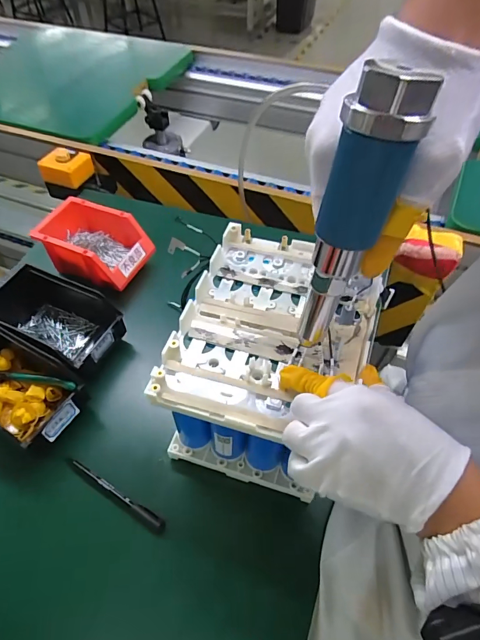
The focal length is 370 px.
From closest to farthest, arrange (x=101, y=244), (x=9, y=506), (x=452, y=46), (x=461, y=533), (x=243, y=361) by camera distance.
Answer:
(x=461, y=533) < (x=452, y=46) < (x=243, y=361) < (x=9, y=506) < (x=101, y=244)

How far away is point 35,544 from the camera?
0.37 metres

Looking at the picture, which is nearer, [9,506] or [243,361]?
[243,361]

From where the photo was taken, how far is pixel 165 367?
1.079 feet

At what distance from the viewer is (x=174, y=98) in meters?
1.30

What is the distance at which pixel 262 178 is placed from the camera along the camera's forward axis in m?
0.85

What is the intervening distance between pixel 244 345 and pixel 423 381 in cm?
16.6

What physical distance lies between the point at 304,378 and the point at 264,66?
117.4 centimetres

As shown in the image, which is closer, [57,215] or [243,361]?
[243,361]

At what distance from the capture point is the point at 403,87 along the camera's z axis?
0.627ft

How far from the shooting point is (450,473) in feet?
0.72

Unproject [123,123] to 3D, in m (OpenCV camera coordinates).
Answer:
(-0.317, -0.477, 1.119)

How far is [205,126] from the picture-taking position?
131.1 cm

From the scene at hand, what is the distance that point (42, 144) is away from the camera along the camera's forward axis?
93.4 centimetres

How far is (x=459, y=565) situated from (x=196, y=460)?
274 mm

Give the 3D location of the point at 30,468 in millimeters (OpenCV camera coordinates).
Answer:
(-270, 196, 421)

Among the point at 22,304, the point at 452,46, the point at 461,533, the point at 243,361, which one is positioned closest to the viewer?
the point at 461,533

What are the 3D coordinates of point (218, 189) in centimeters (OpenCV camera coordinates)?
(-4.6, -22.6, 80.2)

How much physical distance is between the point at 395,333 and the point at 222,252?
500mm

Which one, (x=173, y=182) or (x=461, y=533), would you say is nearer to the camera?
(x=461, y=533)

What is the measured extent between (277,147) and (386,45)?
1028mm

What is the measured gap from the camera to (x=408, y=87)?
7.58 inches

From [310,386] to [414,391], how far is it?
11.7cm
